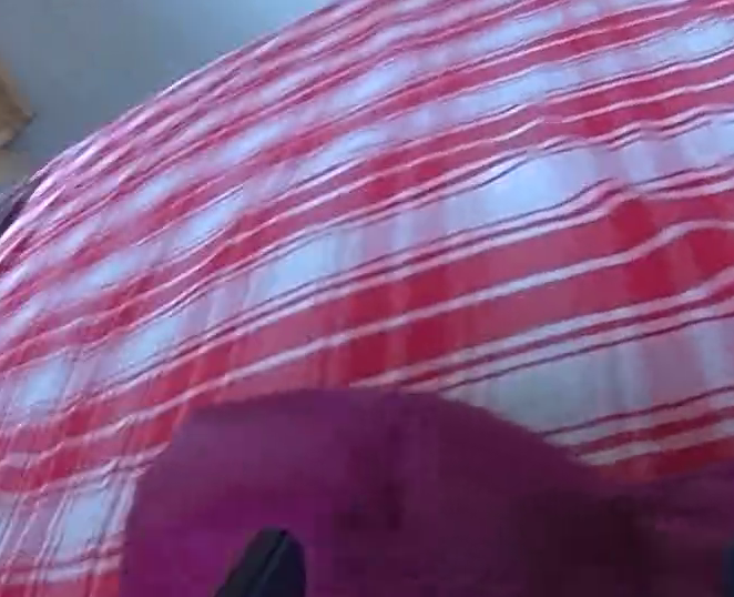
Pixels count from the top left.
The camera is separated from the surface at (577, 219) by 15 in.
The range from the camera to the surface at (40, 392) is 24 in.
Along the camera's viewing axis, the surface at (22, 152) is 70 in out.
Looking through the camera, the surface at (144, 16) is about 81 in away.
distance from the surface at (22, 152) to the surface at (163, 202) is roughly 50 in
Of the surface at (16, 539) and the surface at (163, 202), nearest the camera position is the surface at (16, 539).
The distance between the camera and the surface at (248, 231) comes out to 24 in.
